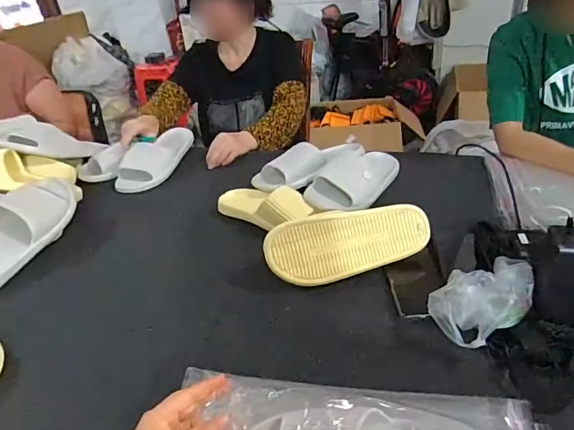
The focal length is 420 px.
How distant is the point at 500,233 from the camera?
67.0 cm

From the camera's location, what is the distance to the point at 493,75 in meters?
1.02

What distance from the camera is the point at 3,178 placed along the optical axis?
864 millimetres

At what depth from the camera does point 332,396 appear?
444mm

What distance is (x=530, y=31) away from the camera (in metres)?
0.95

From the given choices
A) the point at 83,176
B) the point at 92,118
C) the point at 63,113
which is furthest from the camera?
the point at 92,118

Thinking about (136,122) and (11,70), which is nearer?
(136,122)

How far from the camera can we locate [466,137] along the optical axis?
8.206 ft

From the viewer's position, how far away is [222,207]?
84.3 centimetres

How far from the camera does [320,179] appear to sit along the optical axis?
2.613ft

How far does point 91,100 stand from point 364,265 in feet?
5.24

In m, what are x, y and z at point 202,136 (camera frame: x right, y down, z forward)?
(-0.281, -0.267, 1.449)

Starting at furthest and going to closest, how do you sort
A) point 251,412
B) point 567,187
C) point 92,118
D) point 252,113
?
point 92,118 > point 252,113 > point 567,187 > point 251,412

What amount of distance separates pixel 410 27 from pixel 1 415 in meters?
2.73

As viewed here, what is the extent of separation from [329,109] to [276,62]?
1.47 metres

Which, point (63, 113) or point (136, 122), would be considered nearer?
point (136, 122)

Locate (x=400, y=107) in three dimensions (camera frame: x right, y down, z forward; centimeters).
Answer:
(71.9, -68.0, 259.8)

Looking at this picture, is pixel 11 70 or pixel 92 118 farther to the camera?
pixel 92 118

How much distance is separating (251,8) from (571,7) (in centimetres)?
88.4

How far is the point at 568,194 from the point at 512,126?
283 mm

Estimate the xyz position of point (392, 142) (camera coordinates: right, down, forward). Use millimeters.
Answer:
(571, -390, 2211)

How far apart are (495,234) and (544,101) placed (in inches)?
19.34

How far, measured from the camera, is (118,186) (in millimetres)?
1018
